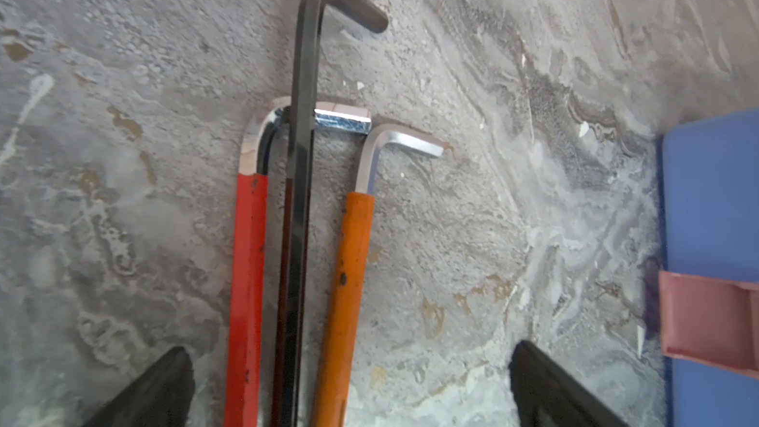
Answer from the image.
The sideways correction needed to align the end effector with the black hex key at (x=302, y=78) is 1.6 centimetres to the left.
To be level with the orange-sleeved hex key at (x=347, y=279), the gripper must still advance 3.2 centimetres.
Counting only the direction the gripper points, the black hex key at (x=302, y=78) is ahead of the jaw tips by 5.7 centimetres.
For the fingertips to be even with the hex keys at (x=302, y=229), the arm must advance 3.5 centimetres.
In this image, the hex keys at (x=302, y=229) sits on the gripper's left.
The in-plane displacement between the gripper axis and the red-sleeved hex key at (x=249, y=254) amounts to 3.3 centimetres to the left and 1.7 centimetres up.
